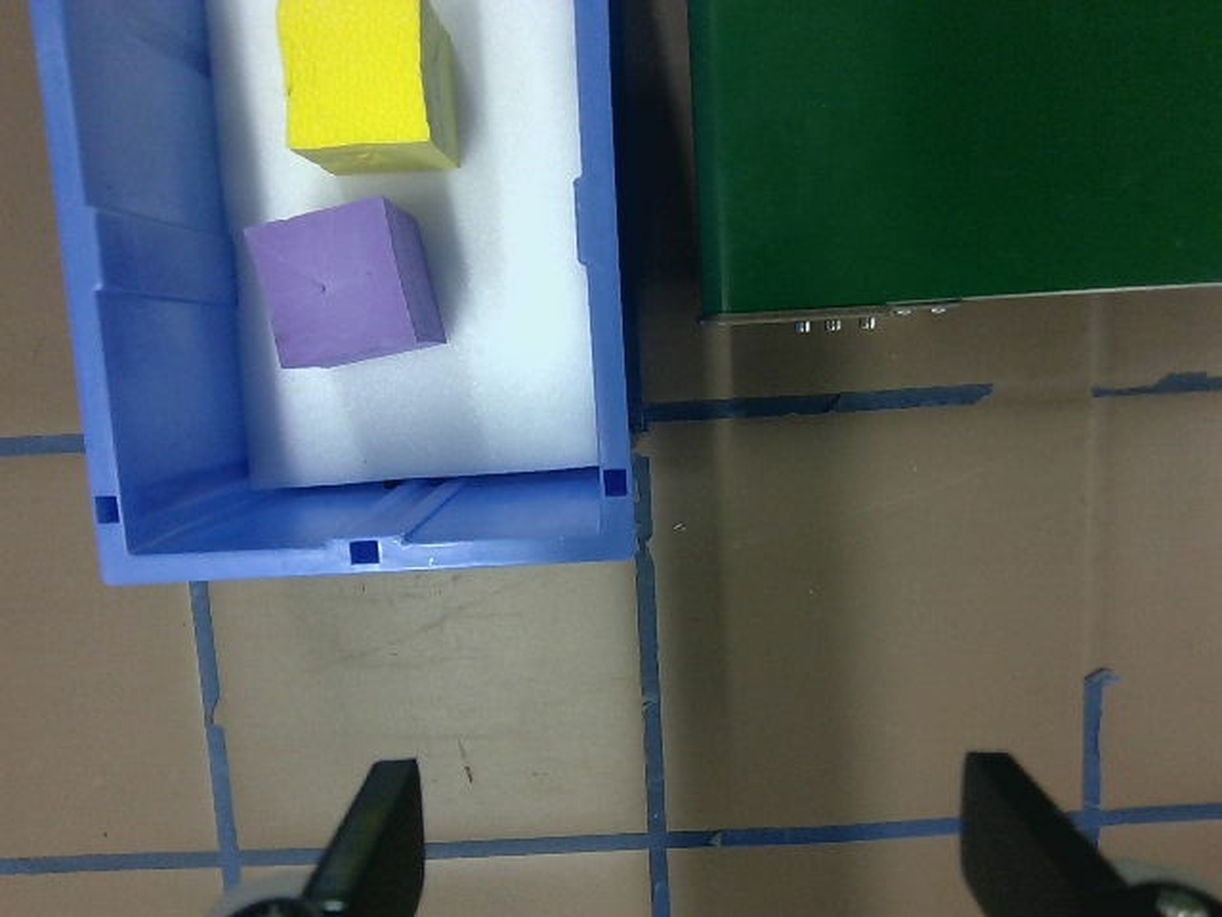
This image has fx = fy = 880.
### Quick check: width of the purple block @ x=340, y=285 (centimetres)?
Around 7.1 cm across.

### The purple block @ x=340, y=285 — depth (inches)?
Approximately 14.5 in.

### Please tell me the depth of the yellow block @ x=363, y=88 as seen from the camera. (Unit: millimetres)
About 353 mm.

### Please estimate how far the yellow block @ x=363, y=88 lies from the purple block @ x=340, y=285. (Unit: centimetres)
~7.8 cm

